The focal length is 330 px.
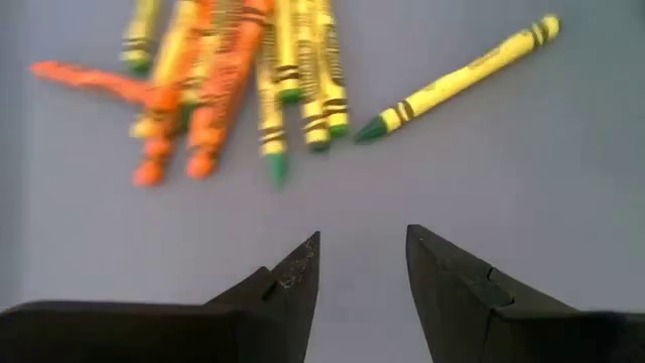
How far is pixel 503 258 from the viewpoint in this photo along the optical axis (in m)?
0.125

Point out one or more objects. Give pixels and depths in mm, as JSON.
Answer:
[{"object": "single yellow-and-green crayon", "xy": [459, 75], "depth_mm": 130}]

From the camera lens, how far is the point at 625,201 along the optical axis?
121 mm

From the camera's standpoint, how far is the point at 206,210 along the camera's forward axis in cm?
14.4

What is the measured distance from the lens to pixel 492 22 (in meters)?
0.138

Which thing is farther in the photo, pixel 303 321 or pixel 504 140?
pixel 504 140

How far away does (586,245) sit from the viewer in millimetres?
121

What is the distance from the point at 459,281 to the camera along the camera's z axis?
0.067m

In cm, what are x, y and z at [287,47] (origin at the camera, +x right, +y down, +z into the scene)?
(-1.6, -5.9, 14.1)

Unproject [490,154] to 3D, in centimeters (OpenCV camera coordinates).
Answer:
(6.6, -1.2, 13.1)

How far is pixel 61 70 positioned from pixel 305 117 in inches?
4.93

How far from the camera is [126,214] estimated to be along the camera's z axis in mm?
149

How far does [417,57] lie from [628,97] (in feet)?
0.271

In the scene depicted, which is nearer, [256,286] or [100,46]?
[256,286]

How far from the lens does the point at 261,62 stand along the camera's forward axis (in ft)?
0.473

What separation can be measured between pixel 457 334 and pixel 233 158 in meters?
0.112

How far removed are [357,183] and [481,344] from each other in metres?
0.084

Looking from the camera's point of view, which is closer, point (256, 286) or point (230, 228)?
point (256, 286)
